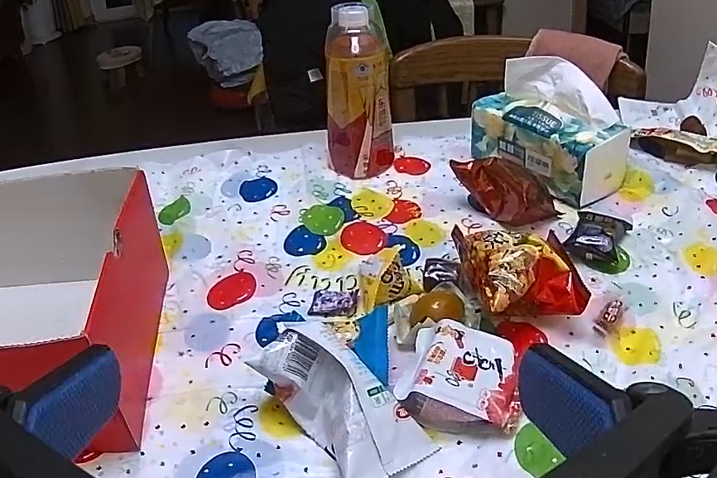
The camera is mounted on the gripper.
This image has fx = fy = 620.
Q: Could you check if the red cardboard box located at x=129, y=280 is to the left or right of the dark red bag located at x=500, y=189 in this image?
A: left
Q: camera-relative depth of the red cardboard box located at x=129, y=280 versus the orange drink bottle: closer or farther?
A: closer
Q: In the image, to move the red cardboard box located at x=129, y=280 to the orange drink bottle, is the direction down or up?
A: up
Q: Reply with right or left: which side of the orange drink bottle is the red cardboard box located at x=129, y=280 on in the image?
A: left
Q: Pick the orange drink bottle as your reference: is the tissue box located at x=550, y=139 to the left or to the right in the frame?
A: right
